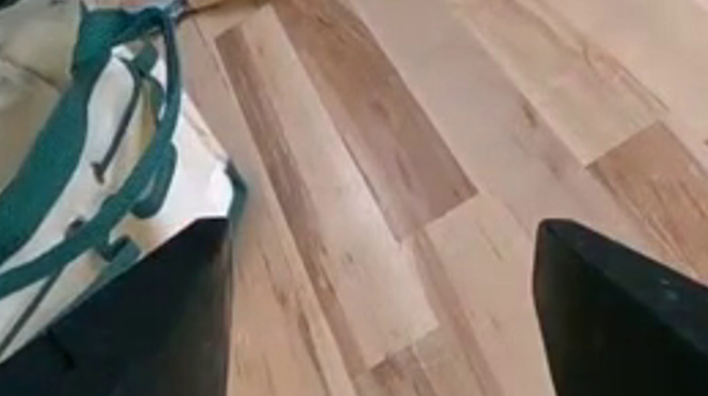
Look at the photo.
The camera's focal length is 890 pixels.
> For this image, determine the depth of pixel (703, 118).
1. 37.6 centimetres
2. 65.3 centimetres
1. 37.6 centimetres
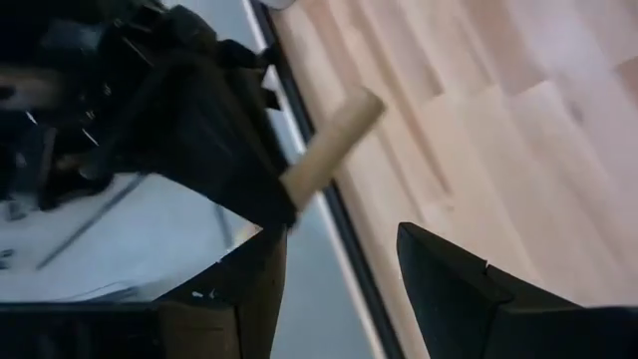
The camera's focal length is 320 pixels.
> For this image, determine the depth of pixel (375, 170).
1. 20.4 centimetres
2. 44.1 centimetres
2. 44.1 centimetres
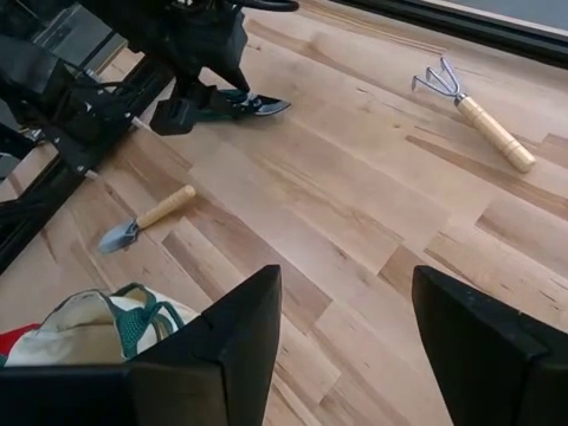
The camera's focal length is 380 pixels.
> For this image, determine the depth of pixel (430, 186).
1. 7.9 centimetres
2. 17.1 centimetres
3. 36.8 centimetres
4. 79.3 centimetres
3. 36.8 centimetres
